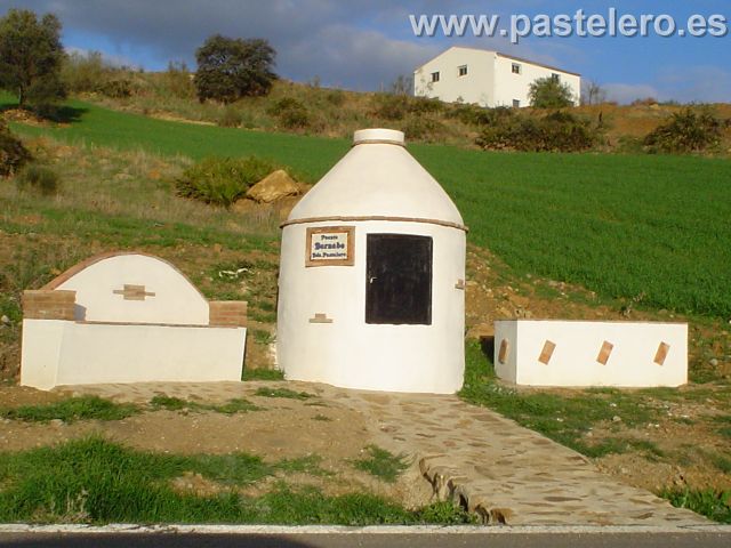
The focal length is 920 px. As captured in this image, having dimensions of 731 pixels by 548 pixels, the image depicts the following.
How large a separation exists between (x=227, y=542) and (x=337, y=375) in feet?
23.3

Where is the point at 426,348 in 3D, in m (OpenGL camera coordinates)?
(0.90, -1.10, -13.41)

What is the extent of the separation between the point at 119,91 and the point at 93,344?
169 ft

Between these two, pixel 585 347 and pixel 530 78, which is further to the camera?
pixel 530 78

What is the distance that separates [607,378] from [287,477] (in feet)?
27.7

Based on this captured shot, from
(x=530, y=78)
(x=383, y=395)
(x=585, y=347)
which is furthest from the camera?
(x=530, y=78)

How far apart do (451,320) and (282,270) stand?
9.11 ft

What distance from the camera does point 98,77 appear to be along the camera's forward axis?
2383 inches

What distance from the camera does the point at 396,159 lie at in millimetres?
14633

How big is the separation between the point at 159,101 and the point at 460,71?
83.5ft

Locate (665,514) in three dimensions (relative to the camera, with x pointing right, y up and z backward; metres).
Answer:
(2.36, -1.89, -7.21)

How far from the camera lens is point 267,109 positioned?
195 ft

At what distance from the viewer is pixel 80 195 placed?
2633cm

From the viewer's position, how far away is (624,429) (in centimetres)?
1147

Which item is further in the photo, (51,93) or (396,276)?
(51,93)

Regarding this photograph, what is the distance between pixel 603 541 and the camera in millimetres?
6312

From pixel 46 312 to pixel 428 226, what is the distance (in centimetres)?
559

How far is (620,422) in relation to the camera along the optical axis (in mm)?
11984

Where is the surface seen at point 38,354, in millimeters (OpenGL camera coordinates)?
(-3954, -973, -11062)

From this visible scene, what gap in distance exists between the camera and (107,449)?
813cm

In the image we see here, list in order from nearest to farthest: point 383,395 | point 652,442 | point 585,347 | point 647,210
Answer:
point 652,442 → point 383,395 → point 585,347 → point 647,210

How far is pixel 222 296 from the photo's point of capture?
17.5 metres

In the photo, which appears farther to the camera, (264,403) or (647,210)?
(647,210)
